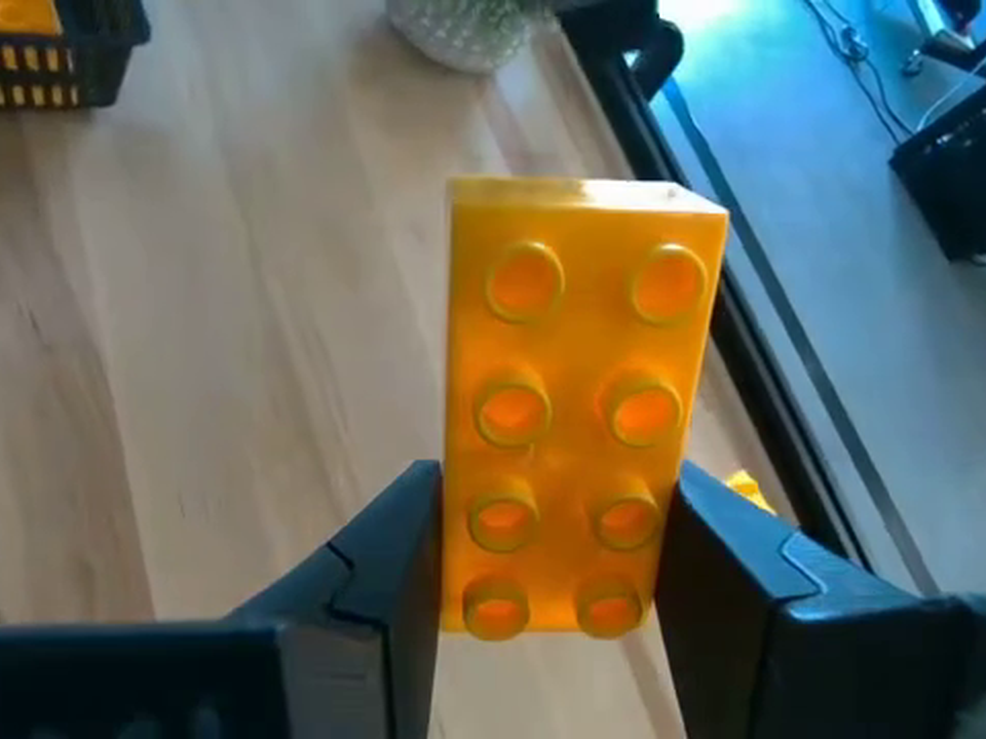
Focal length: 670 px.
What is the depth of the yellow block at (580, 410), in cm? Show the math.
Real span ≈ 3.0 cm
Opposite edges: (446, 407), (688, 414)
Span in pixels = √((688 - 446)² + (414 - 407)²) = 242 px
Depth = focal length × real span / span in pixels = 670 × 3.0 / 242 = 8.3 cm
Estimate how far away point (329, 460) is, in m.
0.281
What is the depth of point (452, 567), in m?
0.091
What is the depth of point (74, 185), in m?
0.283
